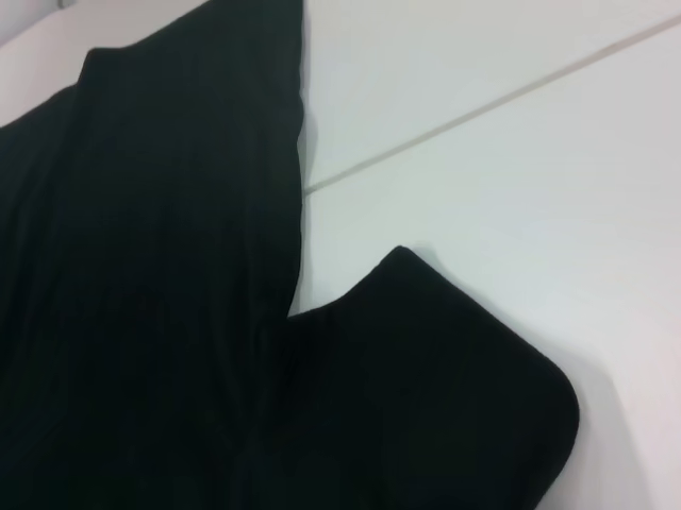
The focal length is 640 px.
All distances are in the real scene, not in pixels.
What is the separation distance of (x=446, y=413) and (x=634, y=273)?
87 mm

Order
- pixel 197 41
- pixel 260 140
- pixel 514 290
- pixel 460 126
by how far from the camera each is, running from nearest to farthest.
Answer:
pixel 514 290, pixel 460 126, pixel 260 140, pixel 197 41

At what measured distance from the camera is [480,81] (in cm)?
34.5

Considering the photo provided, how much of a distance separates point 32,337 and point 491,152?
0.993ft

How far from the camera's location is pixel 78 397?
349mm

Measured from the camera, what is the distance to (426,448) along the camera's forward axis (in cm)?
23.7

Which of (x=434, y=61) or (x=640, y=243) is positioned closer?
(x=640, y=243)

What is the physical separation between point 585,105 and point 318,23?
0.242 m

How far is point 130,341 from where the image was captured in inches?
14.00

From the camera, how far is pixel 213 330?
1.073 feet

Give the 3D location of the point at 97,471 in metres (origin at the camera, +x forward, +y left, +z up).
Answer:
(0.312, 0.119, -0.103)

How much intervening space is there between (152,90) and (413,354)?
38.1 centimetres

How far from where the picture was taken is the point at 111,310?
0.383m

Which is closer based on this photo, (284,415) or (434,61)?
(284,415)

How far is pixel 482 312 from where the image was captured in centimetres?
26.0

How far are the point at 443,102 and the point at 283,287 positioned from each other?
0.133m

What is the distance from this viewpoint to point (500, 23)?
0.366m

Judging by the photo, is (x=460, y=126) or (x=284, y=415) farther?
(x=460, y=126)

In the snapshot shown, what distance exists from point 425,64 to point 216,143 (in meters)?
0.151

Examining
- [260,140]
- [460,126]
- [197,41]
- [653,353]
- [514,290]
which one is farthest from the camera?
[197,41]

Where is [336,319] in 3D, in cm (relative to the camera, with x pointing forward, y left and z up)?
(29.5, 0.5, -2.8)

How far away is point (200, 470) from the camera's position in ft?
0.927

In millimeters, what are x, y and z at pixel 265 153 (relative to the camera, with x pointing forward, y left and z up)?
(403, 51, 65)
